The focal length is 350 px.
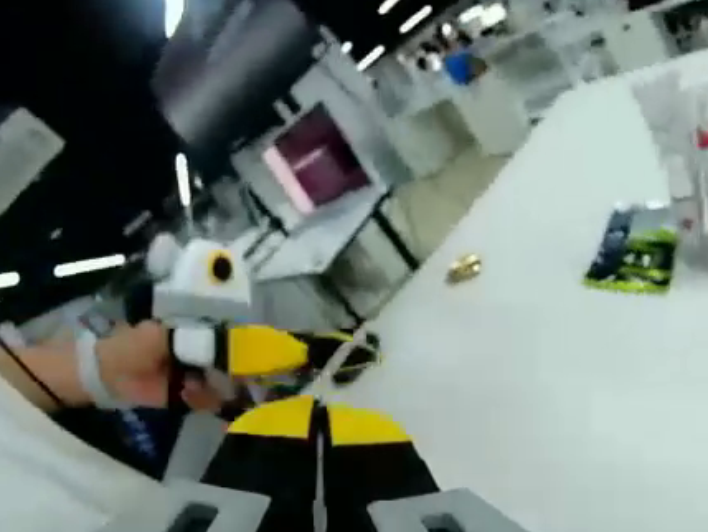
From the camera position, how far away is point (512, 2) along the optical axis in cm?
384.9

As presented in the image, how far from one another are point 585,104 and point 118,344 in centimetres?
106.8

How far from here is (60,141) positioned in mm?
1833

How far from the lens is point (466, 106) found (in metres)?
2.595

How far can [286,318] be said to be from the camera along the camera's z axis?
1889 mm

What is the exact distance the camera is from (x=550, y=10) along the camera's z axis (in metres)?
3.538

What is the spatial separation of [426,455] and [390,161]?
157.95 inches

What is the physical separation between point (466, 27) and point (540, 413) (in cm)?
580.8

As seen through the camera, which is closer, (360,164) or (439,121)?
(360,164)

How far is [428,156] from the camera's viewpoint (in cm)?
349.4

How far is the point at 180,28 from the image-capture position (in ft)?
2.099

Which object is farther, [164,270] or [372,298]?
[372,298]

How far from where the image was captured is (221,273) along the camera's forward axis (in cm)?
26.4

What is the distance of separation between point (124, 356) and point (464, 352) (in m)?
0.367

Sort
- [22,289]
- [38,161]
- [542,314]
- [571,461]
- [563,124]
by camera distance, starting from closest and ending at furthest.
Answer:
[571,461] < [542,314] < [563,124] < [38,161] < [22,289]

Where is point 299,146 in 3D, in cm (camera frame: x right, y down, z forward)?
(-12.9, -28.9, 80.5)

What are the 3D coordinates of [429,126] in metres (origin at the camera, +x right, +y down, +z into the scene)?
(0.809, -1.423, 3.363)

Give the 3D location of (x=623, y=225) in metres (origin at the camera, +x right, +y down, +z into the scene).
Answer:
(0.350, -0.043, 0.353)

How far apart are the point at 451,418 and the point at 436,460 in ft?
0.165

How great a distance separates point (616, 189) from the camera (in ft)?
1.363

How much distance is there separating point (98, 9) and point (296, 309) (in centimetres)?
238.9

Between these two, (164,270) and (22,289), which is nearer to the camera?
(164,270)

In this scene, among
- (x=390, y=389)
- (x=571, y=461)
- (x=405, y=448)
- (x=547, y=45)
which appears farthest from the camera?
(x=547, y=45)
